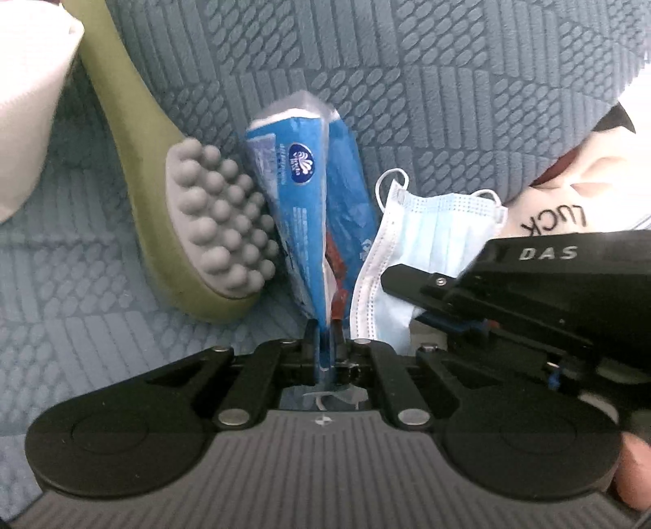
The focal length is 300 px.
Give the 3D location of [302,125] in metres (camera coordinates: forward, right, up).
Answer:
(0.125, -0.011, 0.058)

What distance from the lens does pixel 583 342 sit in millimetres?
80

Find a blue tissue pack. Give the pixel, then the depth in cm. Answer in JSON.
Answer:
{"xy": [313, 212], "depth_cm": 13.6}

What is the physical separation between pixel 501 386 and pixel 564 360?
4.8 centimetres

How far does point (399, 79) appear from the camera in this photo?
0.18m

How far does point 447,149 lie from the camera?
0.705 feet

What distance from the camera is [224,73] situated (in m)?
0.18

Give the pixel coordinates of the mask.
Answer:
(431, 244)

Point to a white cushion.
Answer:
[29, 102]

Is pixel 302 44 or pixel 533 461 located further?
pixel 302 44

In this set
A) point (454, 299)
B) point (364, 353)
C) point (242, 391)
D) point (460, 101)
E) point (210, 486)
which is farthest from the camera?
point (460, 101)

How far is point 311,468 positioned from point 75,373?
5.65 inches

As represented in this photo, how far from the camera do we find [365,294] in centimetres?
18.9

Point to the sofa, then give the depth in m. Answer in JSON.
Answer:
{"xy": [448, 102], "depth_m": 0.191}

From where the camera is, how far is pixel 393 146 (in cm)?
21.7

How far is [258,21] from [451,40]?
12.8 cm

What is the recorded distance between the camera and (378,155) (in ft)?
0.73

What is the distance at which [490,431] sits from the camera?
52 mm

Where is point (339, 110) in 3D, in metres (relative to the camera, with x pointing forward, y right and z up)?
(0.199, 0.008, 0.104)

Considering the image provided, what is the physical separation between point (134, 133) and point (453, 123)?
21.0 cm

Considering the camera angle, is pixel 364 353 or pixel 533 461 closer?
pixel 533 461
